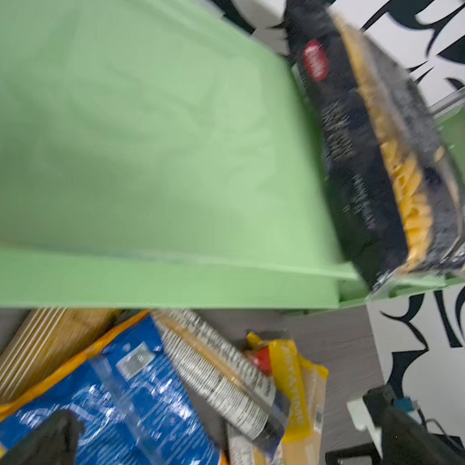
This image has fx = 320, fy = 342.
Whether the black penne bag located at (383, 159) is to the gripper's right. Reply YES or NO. YES
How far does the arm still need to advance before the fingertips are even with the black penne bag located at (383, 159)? Approx. 0.185 meters
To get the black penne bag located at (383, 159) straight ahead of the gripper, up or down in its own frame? Up
